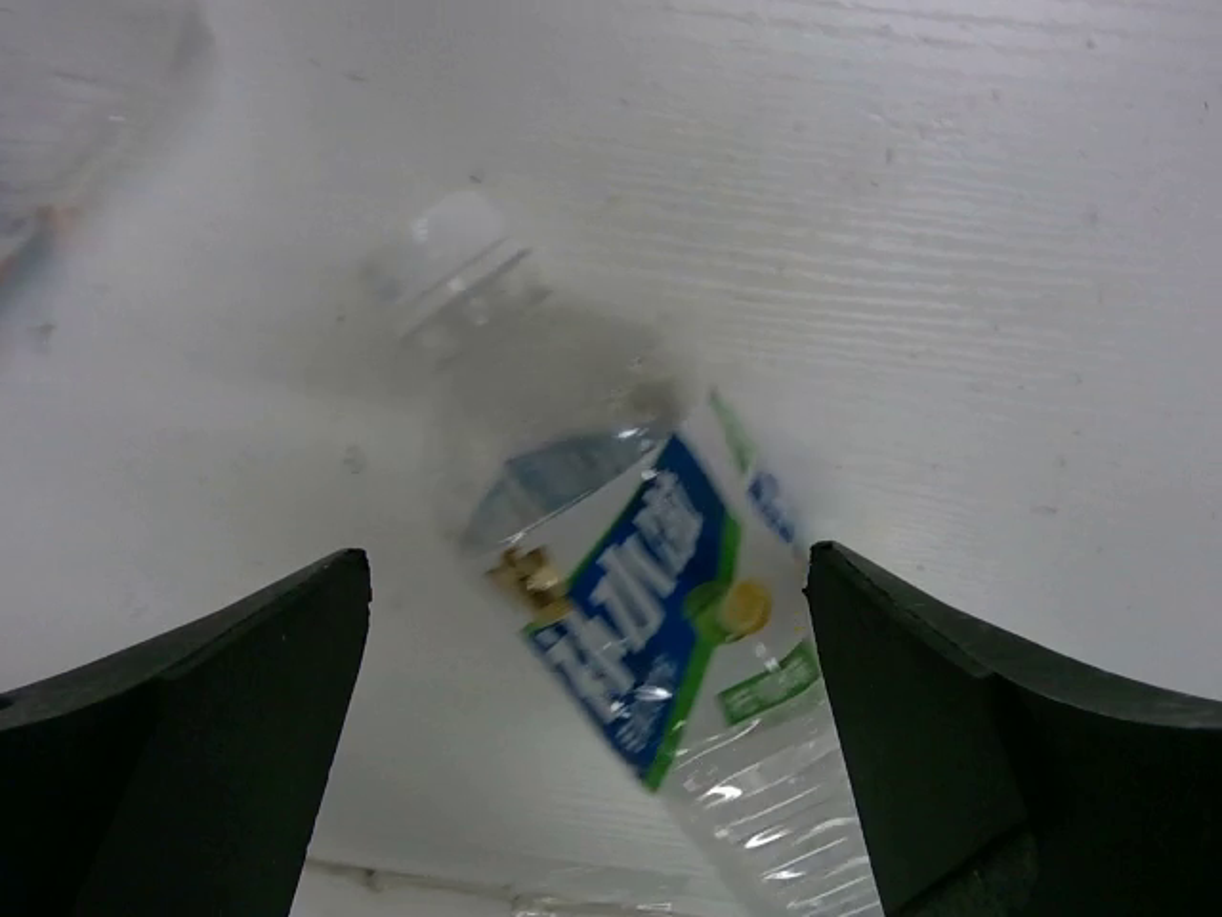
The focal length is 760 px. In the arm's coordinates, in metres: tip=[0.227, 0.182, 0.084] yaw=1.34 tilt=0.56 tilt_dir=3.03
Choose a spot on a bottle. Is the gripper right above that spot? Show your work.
Bottle: at (634, 453)
Where the gripper would land: (611, 466)
Gap right in the picture ≈ 0.006 m
Gap up in the picture ≈ 0.004 m
Picture right, in the arm's axes = (cos(yaw), sin(yaw)) = (cos(1.34), sin(1.34)) = (0.229, 0.973)
Picture up, in the arm's axes = (-sin(yaw), cos(yaw)) = (-0.973, 0.229)
Move = gap right × picture right + gap up × picture up = 0.006 × (0.229, 0.973) + 0.004 × (-0.973, 0.229) = (-0.003, 0.007) m
Goal = tip + move = (0.227, 0.182) + (-0.003, 0.007) = (0.224, 0.189) m
Length of the move = √((-0.003)² + 0.007²) = 0.008 m
Lined up (within 0.02 m)? 0.008 < 0.02, so yes
